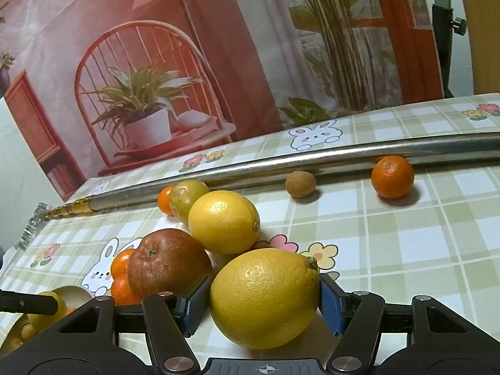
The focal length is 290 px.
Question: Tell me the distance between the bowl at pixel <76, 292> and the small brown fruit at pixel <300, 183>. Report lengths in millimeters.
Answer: 258 mm.

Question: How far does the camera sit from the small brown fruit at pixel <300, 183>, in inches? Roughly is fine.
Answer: 11 in.

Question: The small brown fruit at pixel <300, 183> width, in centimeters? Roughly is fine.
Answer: 3 cm.

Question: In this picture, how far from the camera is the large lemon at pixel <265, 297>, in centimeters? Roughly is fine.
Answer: 11 cm.

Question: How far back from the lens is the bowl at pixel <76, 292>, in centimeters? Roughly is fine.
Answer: 24 cm.

